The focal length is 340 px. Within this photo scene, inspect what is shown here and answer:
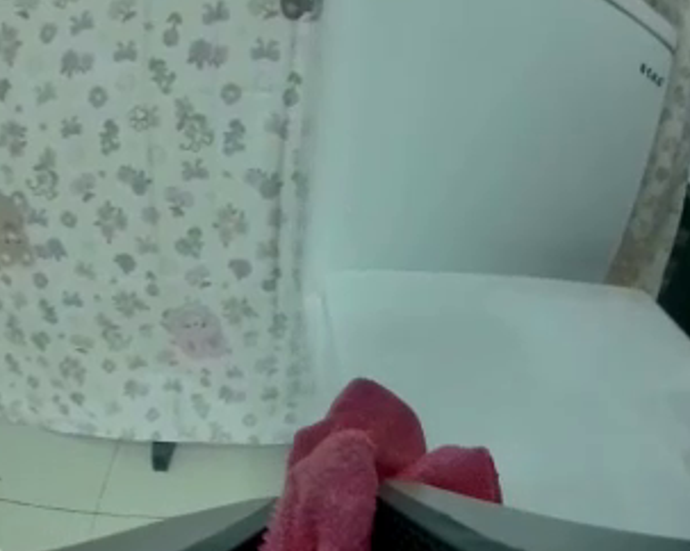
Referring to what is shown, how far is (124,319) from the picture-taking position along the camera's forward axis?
49.0 centimetres

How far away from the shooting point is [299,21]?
37.3 centimetres

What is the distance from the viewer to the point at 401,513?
7.6 cm

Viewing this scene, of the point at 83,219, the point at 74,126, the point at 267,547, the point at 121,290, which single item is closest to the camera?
the point at 267,547

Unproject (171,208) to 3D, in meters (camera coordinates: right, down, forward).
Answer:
(-0.236, -0.096, 0.439)

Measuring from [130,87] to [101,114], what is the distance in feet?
0.18

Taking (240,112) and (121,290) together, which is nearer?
(240,112)

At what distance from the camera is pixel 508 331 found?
21.5 cm

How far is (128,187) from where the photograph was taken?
16.51 inches

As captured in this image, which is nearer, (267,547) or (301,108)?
(267,547)

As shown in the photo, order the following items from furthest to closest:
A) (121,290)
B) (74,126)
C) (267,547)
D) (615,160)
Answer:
(121,290) > (74,126) > (615,160) > (267,547)

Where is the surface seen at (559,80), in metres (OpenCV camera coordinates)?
(0.174, -0.162, 0.240)

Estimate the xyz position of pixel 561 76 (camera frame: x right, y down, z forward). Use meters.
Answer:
(0.176, -0.166, 0.239)

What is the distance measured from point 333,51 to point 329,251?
14.5 cm

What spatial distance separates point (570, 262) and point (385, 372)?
272 millimetres

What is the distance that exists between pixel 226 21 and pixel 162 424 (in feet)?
2.01

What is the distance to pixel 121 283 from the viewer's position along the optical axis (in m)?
0.47

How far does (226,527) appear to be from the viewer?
7.2 cm

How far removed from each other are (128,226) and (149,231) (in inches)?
1.24

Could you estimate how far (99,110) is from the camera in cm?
37.1

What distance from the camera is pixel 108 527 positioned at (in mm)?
365

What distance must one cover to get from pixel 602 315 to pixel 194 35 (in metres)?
0.53

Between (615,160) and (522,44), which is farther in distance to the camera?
(615,160)
